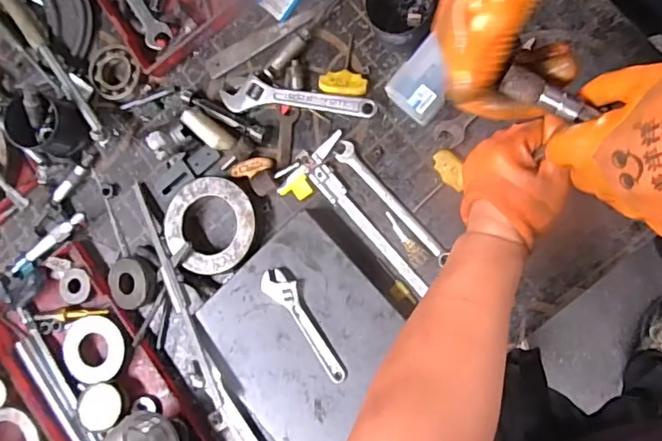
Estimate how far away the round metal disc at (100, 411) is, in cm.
65.2
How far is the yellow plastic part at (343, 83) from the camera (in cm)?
64.7
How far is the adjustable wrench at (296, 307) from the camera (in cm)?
61.1
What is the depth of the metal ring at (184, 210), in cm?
65.6
